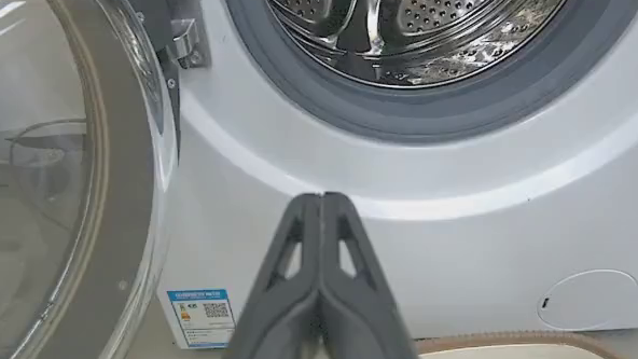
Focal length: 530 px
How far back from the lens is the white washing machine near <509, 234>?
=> 54.0 centimeters
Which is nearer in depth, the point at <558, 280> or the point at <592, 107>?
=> the point at <592, 107>
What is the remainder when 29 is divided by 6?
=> The remainder is 5.
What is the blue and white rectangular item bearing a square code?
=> A sticker label
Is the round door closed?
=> No, it is open.
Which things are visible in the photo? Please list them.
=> Washing machine, open door, metal drum, label, gripper, rimmed object
